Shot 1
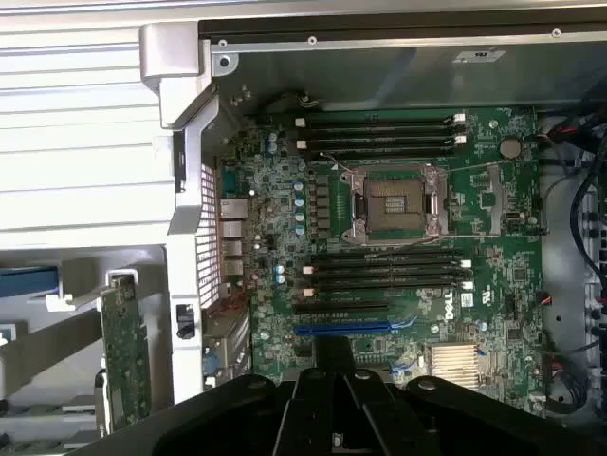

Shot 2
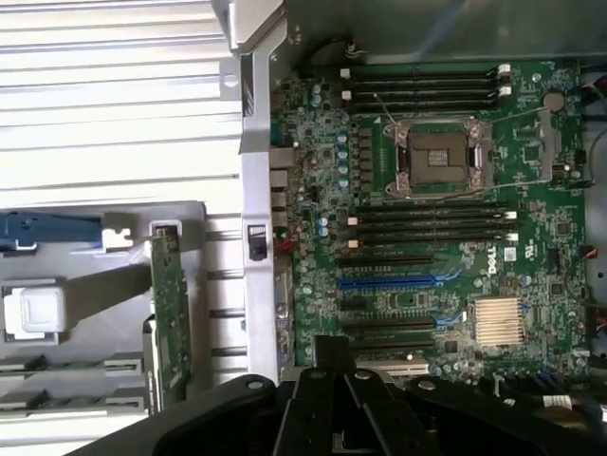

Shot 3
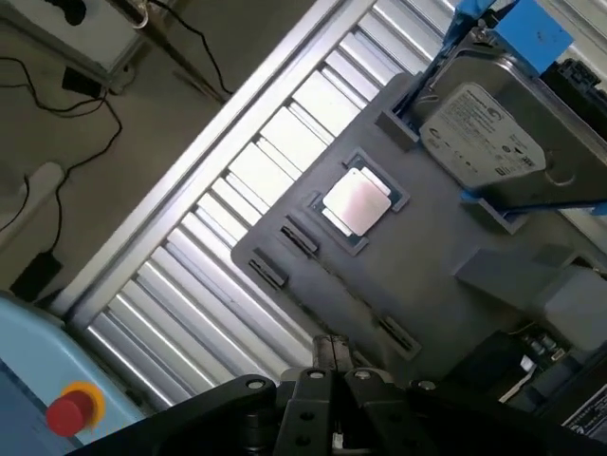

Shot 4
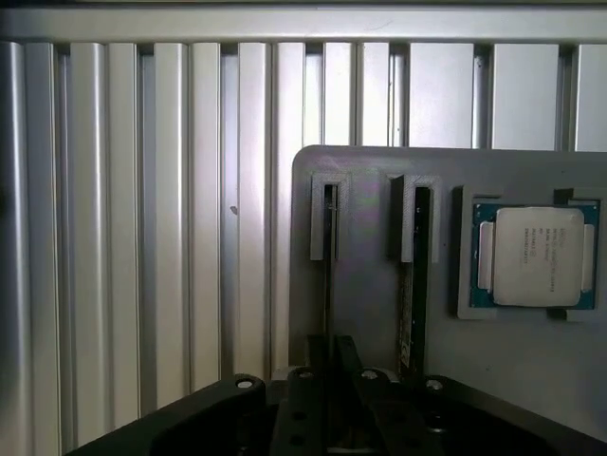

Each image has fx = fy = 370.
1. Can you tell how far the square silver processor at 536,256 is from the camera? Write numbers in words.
One hundred fifty-six millimetres
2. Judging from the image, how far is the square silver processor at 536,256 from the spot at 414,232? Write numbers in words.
Fifty-five millimetres
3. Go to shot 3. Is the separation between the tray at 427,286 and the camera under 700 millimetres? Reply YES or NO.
YES
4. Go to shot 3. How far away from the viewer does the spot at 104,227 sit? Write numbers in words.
One thousand two hundred thirty-five millimetres
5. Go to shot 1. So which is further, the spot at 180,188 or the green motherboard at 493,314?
The green motherboard at 493,314
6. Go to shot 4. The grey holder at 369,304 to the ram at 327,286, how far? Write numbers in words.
Twenty-four millimetres
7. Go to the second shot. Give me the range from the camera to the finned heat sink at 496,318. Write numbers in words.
Three hundred fifty millimetres
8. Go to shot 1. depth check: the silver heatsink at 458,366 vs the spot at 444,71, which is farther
The silver heatsink at 458,366
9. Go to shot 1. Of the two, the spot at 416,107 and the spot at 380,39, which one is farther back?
The spot at 416,107
